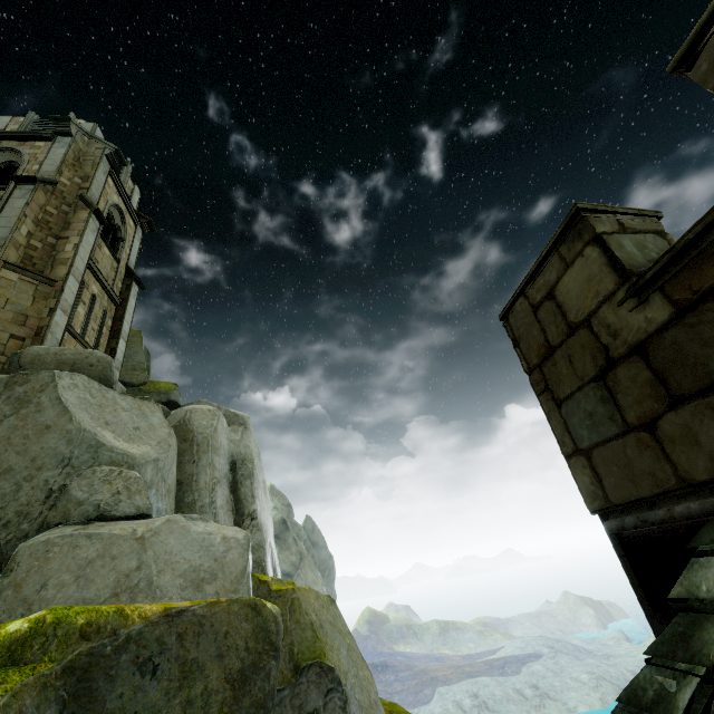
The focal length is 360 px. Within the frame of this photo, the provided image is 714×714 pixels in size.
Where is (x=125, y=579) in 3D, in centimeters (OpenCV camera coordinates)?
(-414, 398, 638)

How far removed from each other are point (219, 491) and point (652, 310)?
1435 cm

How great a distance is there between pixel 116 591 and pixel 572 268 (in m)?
8.27

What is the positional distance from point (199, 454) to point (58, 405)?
522 centimetres

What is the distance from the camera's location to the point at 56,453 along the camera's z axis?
26.3 feet

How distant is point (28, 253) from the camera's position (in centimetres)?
1328

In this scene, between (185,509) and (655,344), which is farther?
(185,509)

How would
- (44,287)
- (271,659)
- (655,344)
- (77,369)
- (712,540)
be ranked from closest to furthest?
(712,540) < (655,344) < (271,659) < (77,369) < (44,287)

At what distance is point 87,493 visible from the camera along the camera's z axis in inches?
295

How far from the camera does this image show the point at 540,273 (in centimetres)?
309

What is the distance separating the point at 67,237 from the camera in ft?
47.5

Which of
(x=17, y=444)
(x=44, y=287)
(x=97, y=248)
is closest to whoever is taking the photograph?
(x=17, y=444)

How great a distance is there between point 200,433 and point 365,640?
7320 cm

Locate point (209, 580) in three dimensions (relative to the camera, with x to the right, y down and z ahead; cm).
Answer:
(-286, 433, 691)

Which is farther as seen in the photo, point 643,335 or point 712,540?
point 643,335

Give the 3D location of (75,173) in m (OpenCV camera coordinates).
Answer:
(-12.88, -8.39, 16.33)

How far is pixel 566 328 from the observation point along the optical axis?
284 cm

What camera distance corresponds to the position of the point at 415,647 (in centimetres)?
6606

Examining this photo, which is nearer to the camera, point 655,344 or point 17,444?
point 655,344

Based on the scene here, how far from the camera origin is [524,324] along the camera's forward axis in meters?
3.36

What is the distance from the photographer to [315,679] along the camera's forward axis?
30.7 ft

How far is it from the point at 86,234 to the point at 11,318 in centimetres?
496

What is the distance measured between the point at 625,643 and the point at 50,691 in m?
83.3
